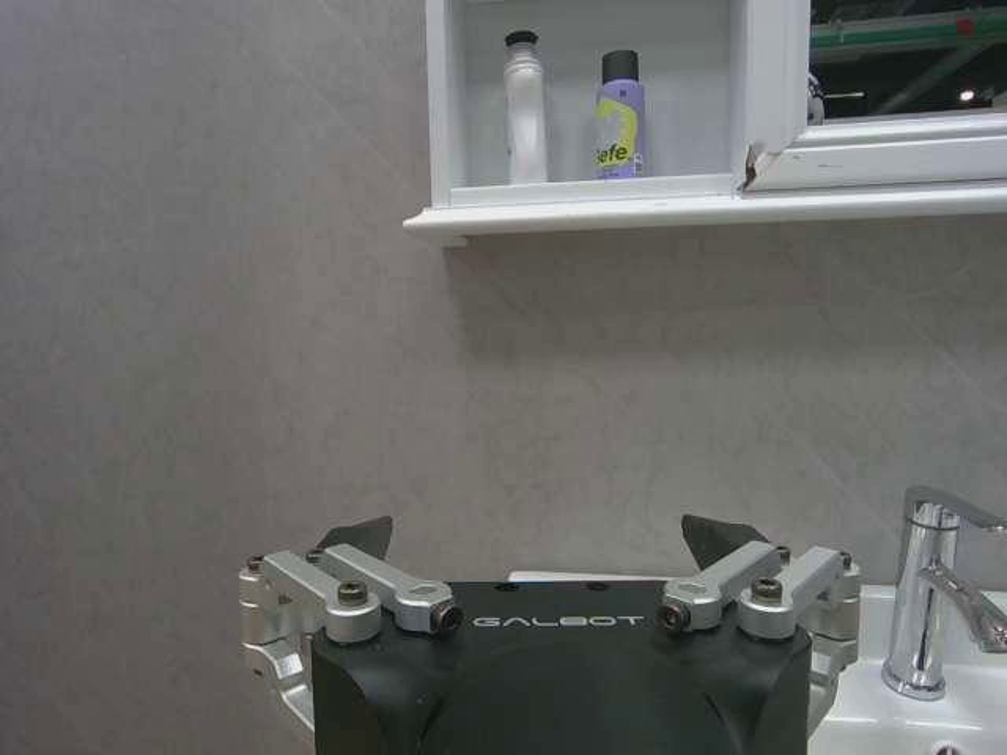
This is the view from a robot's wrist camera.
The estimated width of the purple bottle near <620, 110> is four centimetres.
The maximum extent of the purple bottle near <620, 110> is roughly eleven centimetres.
